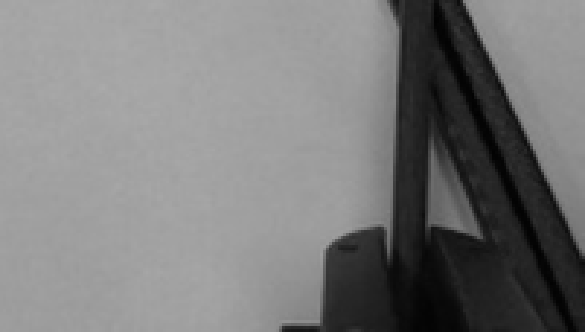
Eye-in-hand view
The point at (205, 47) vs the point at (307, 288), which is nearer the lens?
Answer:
The point at (307, 288)
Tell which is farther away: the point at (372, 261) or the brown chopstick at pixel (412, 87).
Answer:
The brown chopstick at pixel (412, 87)
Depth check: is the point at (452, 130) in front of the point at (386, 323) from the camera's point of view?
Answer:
No
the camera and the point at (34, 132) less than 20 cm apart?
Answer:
Yes
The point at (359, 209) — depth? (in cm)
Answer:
About 11.8 cm
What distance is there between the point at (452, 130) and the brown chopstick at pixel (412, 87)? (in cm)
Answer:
About 1.0 cm
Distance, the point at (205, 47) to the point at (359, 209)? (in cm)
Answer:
About 4.4 cm
